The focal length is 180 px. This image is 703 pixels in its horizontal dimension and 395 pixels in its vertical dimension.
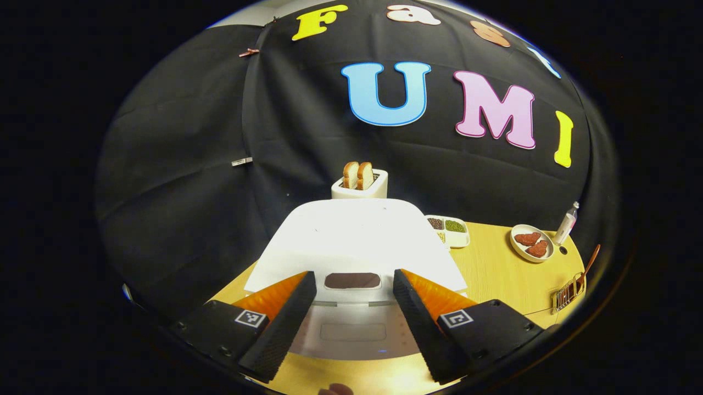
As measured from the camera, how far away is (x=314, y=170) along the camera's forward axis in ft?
2.339

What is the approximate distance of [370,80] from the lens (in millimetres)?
472

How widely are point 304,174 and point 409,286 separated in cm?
70.2

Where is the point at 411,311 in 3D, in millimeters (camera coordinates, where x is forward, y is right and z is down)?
(92, 41, 85)

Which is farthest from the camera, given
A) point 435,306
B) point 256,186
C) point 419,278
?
point 256,186

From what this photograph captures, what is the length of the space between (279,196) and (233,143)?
380 mm

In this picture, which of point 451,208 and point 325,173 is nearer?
point 451,208

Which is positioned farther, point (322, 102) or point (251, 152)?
point (251, 152)

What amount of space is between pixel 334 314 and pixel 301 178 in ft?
2.284

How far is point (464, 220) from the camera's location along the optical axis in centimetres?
60.3

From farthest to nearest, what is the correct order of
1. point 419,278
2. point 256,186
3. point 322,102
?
point 256,186 → point 322,102 → point 419,278

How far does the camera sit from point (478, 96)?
0.372 m

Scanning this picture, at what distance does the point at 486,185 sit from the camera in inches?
20.03

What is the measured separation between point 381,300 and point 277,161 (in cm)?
77.0

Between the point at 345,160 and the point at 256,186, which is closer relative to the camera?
the point at 345,160

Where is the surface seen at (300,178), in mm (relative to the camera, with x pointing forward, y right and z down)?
(754, -230, -117)

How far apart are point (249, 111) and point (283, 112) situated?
199 millimetres

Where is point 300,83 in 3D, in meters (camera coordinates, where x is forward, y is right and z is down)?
(0.538, -0.206, -0.540)

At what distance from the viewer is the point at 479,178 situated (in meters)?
0.512

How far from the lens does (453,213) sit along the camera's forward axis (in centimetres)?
60.7

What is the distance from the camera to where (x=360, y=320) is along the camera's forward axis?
0.417 ft

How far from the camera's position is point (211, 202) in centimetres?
58.9

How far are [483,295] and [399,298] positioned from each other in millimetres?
314
